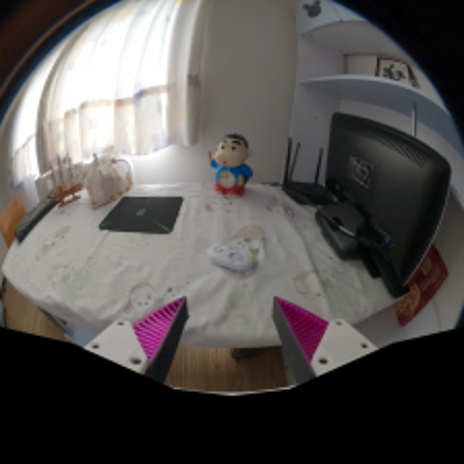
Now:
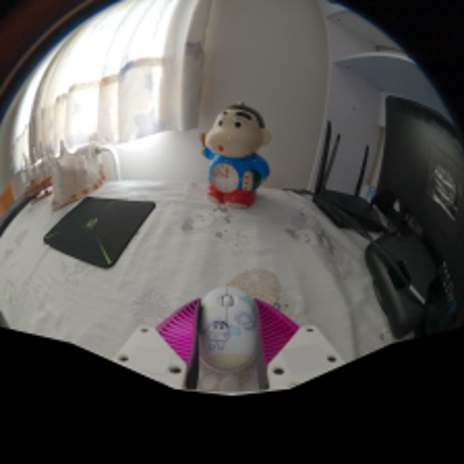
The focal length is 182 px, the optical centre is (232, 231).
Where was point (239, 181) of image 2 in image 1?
[235, 180]
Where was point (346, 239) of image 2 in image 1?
[304, 210]
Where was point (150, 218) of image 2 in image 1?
[183, 205]
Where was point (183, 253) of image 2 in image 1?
[211, 221]
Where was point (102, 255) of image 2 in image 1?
[161, 228]
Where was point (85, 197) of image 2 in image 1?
[122, 197]
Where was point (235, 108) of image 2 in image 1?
[231, 137]
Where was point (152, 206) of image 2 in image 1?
[180, 199]
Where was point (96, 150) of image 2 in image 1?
[112, 160]
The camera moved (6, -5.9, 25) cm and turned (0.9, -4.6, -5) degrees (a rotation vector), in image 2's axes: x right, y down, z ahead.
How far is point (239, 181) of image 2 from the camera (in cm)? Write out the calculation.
In image 1: (235, 180)
Lens distortion: small
Without the rotation = (235, 180) rotated by (-0.9, 4.6, 5) degrees = (254, 184)
Disparity in x = 254 − 239 = 15 px
Pixels from centre = 254 − 232 = 22 px
Depth = (focal length × move right − pixels from centre × move ahead) / disparity = (182 × 6 − 22 × 25) / 15 = (1092 − 550) / 15 = 542 / 15 = 36.1 cm
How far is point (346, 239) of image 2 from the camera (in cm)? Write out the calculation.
In image 1: (304, 210)
Lens distortion: too large to triangulate
Estimated depth ≈ 35.1 cm
